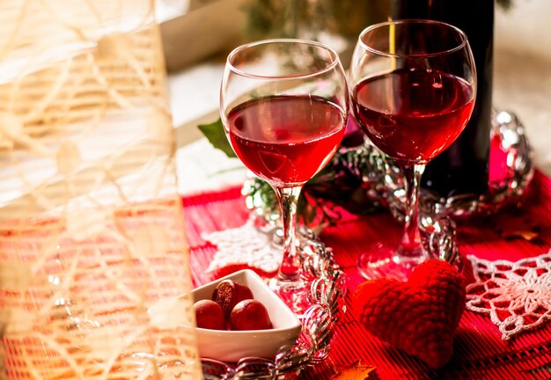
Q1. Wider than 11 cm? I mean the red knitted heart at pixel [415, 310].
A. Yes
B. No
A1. B. No

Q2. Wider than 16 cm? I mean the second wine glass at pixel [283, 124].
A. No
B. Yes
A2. A. No

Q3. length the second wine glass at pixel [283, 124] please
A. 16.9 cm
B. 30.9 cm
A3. A. 16.9 cm

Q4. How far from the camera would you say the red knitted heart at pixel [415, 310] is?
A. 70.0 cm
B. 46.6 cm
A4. A. 70.0 cm

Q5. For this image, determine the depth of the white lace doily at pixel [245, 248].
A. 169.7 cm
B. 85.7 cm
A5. B. 85.7 cm

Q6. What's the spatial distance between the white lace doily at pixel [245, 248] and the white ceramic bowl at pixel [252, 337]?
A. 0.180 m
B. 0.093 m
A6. A. 0.180 m

